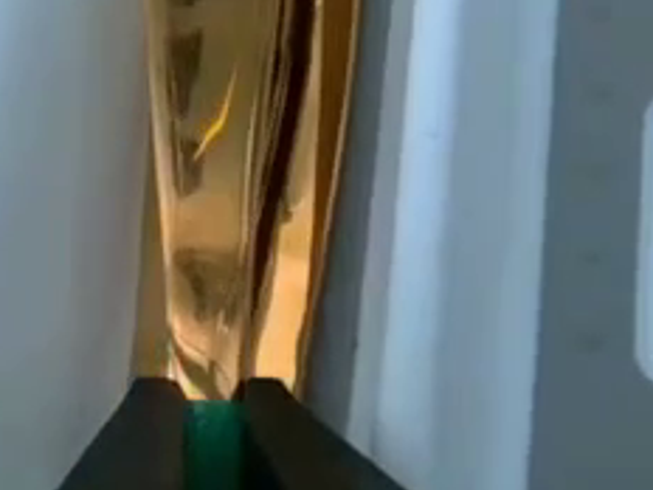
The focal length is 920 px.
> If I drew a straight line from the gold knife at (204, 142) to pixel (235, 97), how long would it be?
Measured point to point, the gold knife at (204, 142) and pixel (235, 97) are 0.3 inches apart.
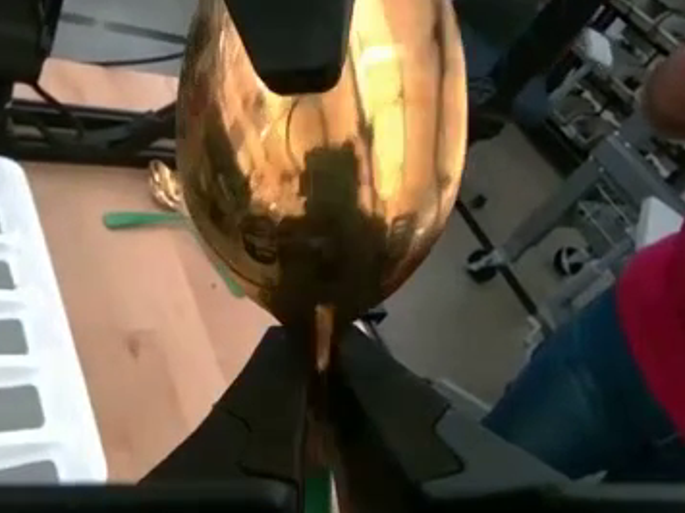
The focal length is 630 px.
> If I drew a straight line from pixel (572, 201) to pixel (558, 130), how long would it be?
Measured point to point, pixel (572, 201) and pixel (558, 130) are 64.5 inches apart.
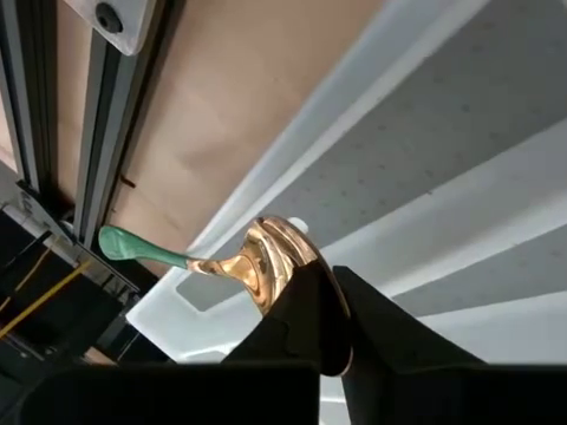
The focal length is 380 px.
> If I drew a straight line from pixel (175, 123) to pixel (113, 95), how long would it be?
Measured point to point, pixel (175, 123) and pixel (113, 95) are 1.0 inches apart.
